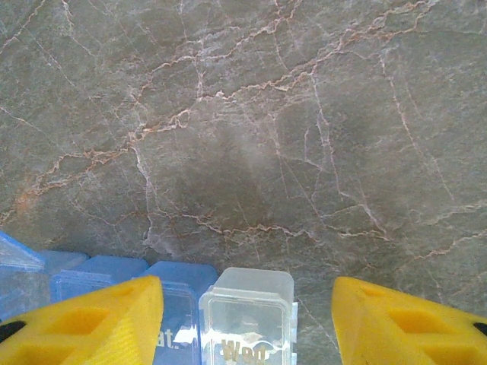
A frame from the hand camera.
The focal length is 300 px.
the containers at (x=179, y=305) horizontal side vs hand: left
